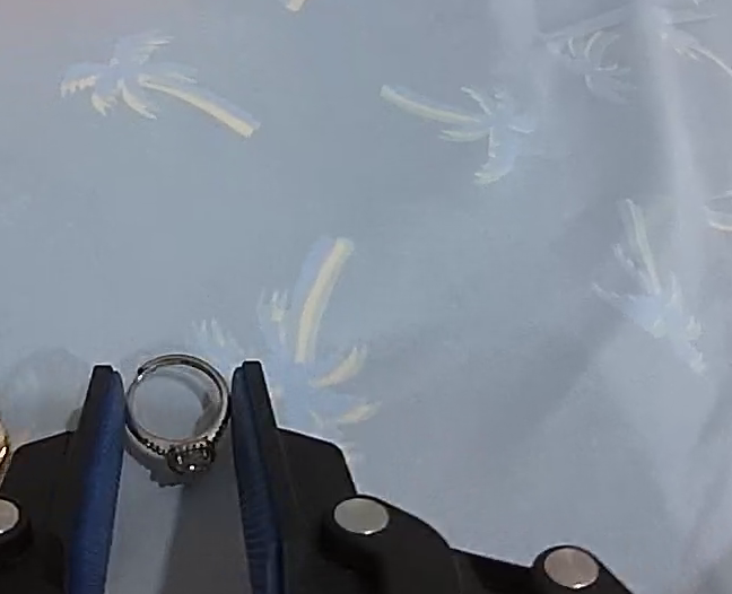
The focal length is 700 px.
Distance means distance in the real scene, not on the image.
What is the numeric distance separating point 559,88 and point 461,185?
0.08 meters

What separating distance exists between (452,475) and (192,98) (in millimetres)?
119

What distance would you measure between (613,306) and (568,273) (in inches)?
0.62

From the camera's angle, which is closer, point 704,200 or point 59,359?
point 59,359

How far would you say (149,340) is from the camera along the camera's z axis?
0.454 ft

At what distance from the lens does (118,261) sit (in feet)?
0.48

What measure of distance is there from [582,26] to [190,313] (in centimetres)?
21.7

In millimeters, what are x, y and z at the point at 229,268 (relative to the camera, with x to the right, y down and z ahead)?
(-31, -6, 154)

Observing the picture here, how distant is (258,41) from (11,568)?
0.17 metres

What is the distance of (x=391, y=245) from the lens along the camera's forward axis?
17.2cm

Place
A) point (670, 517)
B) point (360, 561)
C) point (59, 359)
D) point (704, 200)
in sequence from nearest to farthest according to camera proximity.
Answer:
point (360, 561), point (59, 359), point (670, 517), point (704, 200)

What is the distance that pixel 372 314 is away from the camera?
0.16 meters

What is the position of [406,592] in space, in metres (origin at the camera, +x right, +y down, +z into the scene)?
(0.006, 0.033, 0.074)

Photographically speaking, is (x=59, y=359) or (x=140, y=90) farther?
(x=140, y=90)

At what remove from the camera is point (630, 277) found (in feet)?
0.63

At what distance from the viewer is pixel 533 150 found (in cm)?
20.9

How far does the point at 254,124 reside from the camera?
182 millimetres

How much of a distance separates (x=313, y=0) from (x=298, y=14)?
0.037 feet

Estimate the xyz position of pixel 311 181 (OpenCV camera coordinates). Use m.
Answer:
(-0.014, -0.030, 0.176)

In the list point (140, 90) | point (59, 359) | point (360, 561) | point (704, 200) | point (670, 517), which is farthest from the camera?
point (704, 200)

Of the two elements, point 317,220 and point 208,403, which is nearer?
point 208,403

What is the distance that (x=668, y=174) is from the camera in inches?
8.97

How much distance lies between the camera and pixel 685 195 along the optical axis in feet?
0.74
